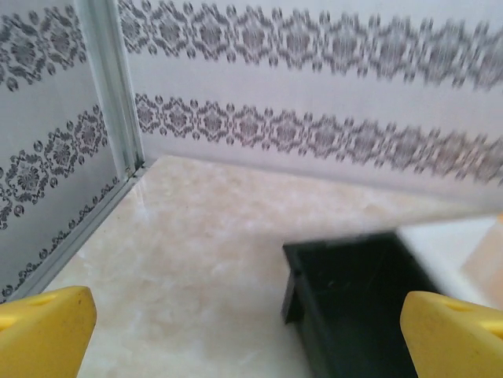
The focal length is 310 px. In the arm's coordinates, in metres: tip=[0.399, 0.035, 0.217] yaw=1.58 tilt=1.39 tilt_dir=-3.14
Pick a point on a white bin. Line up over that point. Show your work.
White bin: pixel (452, 244)
Going straight down, the gripper lands: below the picture
Gap right in the picture ≈ 0.222 m
Gap up in the picture ≈ 0.174 m
Picture right, in the arm's axes = (cos(yaw), sin(yaw)) = (cos(1.58), sin(1.58)) = (-0.009, 1.000)
Picture up, in the arm's axes = (-sin(yaw), cos(yaw)) = (-1.000, -0.009)
Move = gap right * picture right + gap up * picture up = 0.222 * (-0.009, 1.000) + 0.174 * (-1.000, -0.009) = (-0.176, 0.220) m
New position = tip + move = (0.399, 0.035) + (-0.176, 0.220) = (0.223, 0.255) m
Distance to move = sqrt((-0.176)^2 + 0.220^2) = 0.282 m
Lined up to begin with (within 0.02 m)? 0.282 >= 0.02, so no
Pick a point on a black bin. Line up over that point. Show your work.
Black bin: pixel (354, 291)
Going straight down, the gripper lands: below the picture
Gap right in the picture ≈ 0.127 m
Gap up in the picture ≈ 0.155 m
Picture right, in the arm's axes = (cos(yaw), sin(yaw)) = (cos(1.58), sin(1.58)) = (-0.009, 1.000)
Picture up, in the arm's axes = (-sin(yaw), cos(yaw)) = (-1.000, -0.009)
Move = gap right * picture right + gap up * picture up = 0.127 * (-0.009, 1.000) + 0.155 * (-1.000, -0.009) = (-0.156, 0.126) m
New position = tip + move = (0.399, 0.035) + (-0.156, 0.126) = (0.243, 0.161) m
Distance to move = sqrt((-0.156)^2 + 0.126^2) = 0.201 m
Lined up to begin with (within 0.02 m)? 0.201 >= 0.02, so no
